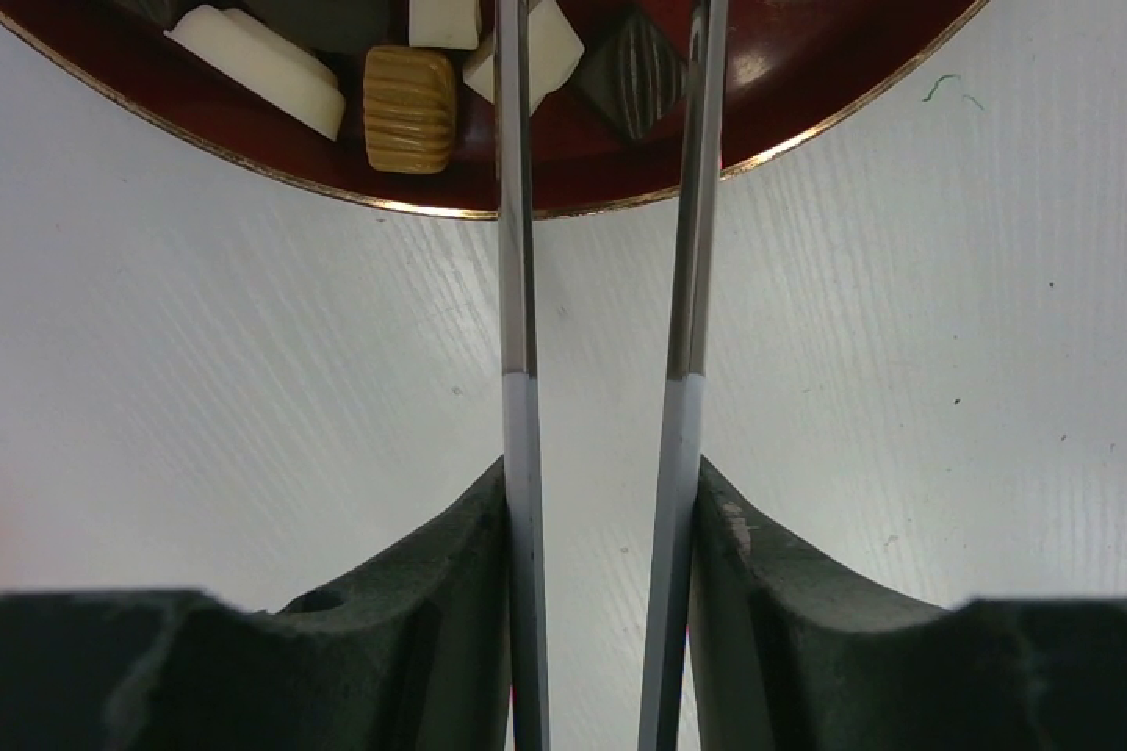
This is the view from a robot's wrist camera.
Hooking the red plate seen at column 819, row 50 and towing it rightward across the picture would take it which way, toward the centre or away from the centre?
=> away from the centre
Which half of the picture (left or right) would you mask so that the part of the red plate seen at column 819, row 50 stays visible?
=> left
